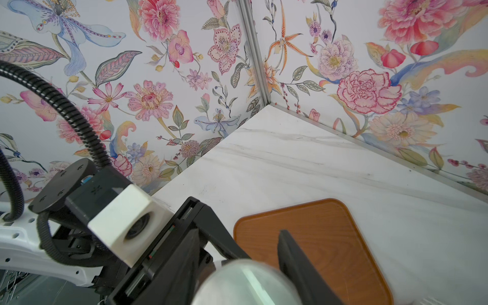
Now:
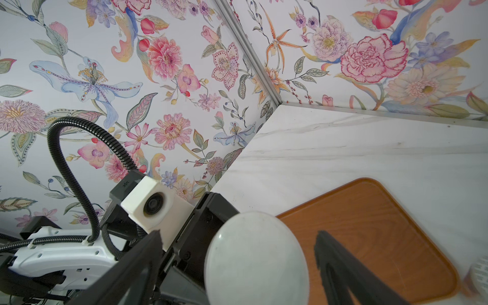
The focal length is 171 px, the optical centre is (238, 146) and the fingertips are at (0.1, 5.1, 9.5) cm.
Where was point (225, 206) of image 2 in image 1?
[213, 222]
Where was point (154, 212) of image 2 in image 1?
[135, 235]
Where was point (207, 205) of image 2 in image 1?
[194, 219]
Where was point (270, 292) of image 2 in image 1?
out of view
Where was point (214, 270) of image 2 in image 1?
out of view
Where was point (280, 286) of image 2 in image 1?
out of view
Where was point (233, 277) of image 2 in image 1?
out of view
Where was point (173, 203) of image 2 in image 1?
[160, 222]
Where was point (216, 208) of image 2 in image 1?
[203, 225]
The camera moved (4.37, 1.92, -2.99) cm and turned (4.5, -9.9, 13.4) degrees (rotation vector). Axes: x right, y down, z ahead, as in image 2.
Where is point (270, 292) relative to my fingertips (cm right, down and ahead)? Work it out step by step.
Match in image 1: out of view, so can't triangulate
Depth by eye: about 7.9 cm
Right of the camera: about 1.5 cm
Down from the camera: about 6.3 cm
From the fingertips = (right, down, depth) - fingertips = (1.5, 6.3, 7.9) - (0.1, 5.1, 9.5) = (1.4, 1.2, -1.6) cm
Would the fingertips close on that exact spot? yes
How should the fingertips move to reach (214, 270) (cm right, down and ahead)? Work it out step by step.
Match in image 1: out of view, so can't triangulate
Depth by eye: about 8.3 cm
Right of the camera: about -1.2 cm
Down from the camera: about 5.7 cm
From the fingertips = (right, down, depth) - fingertips = (-1.2, 5.7, 8.3) - (0.1, 5.1, 9.5) = (-1.3, 0.6, -1.2) cm
Would the fingertips close on that exact spot? yes
